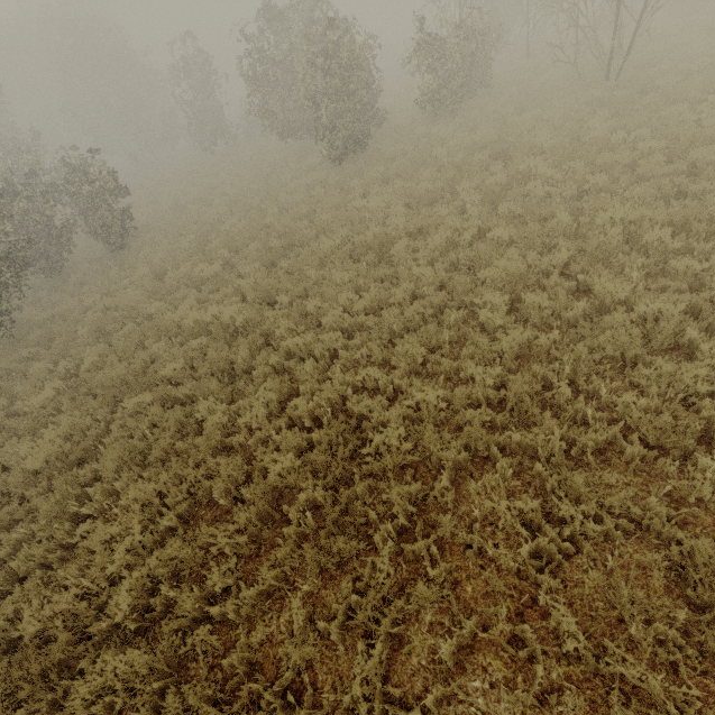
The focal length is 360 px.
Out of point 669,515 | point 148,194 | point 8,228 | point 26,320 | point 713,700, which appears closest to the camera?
point 713,700

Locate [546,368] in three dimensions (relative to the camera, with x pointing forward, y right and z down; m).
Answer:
(5.13, 2.70, 0.16)

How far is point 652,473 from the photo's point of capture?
13.4 ft

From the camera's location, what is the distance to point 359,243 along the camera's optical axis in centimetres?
956

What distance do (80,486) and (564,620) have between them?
7.47 meters

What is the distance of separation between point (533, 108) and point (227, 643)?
17.9m

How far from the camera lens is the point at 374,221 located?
410 inches

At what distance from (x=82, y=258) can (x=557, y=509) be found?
70.5 feet

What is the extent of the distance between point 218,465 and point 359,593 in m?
3.11

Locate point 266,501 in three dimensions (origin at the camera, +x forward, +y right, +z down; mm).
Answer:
(5010, -1269, 2005)

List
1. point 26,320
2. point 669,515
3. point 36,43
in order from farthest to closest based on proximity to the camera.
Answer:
point 36,43 → point 26,320 → point 669,515

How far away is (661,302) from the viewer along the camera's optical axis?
18.0 ft

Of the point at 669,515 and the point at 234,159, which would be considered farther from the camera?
the point at 234,159

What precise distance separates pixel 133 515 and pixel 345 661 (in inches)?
138

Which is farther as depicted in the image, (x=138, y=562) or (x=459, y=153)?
(x=459, y=153)

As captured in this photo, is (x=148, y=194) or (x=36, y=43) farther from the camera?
(x=36, y=43)

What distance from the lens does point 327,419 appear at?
6.07 meters

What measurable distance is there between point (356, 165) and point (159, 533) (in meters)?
16.0

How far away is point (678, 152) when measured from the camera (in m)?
8.54

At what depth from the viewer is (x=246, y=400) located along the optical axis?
21.6 ft

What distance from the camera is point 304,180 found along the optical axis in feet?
51.2

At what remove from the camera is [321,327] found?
24.6 feet
